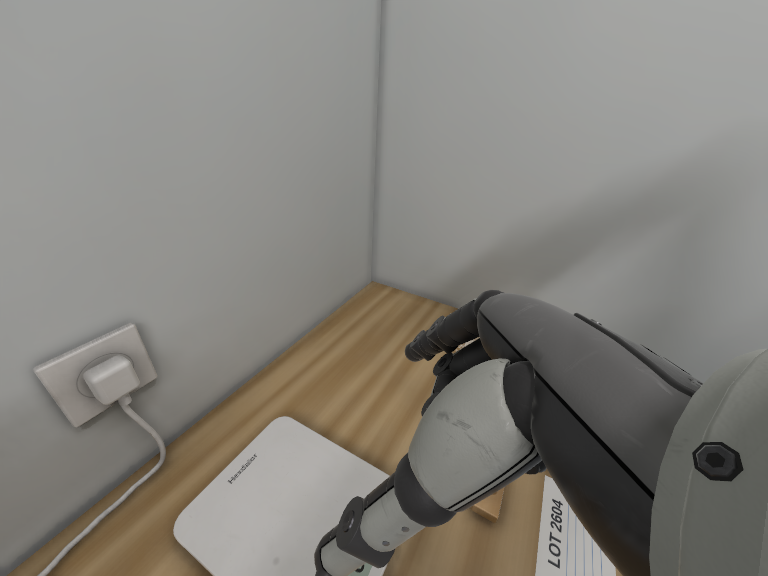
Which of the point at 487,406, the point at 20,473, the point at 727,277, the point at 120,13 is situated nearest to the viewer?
the point at 487,406

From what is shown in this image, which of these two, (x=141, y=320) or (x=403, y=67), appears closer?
(x=141, y=320)

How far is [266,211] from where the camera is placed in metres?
0.477

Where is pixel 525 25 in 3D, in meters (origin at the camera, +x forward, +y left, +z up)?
(0.490, -0.221, 0.409)

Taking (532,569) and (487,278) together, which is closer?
(532,569)

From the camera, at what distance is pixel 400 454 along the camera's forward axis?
0.435m

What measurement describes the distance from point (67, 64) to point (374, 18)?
0.498 meters

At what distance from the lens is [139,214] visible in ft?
1.080

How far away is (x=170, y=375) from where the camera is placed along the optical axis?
0.414 metres

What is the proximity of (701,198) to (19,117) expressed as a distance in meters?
0.798

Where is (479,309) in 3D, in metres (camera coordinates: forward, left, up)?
(0.110, -0.033, -0.008)

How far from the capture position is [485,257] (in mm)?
681

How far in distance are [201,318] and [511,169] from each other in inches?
22.62

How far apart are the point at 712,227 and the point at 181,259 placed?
764 mm

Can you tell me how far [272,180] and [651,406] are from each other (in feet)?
1.648

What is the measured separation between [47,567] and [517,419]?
0.500m

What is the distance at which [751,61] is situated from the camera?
40.1cm

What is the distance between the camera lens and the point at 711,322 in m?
0.538

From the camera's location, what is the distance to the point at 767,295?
489 millimetres

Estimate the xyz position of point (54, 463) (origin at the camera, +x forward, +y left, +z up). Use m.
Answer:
(0.326, 0.343, -0.182)

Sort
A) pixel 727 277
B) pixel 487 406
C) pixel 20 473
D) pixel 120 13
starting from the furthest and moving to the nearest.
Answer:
pixel 727 277
pixel 20 473
pixel 120 13
pixel 487 406

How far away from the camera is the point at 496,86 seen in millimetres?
541

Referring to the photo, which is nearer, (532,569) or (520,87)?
(532,569)
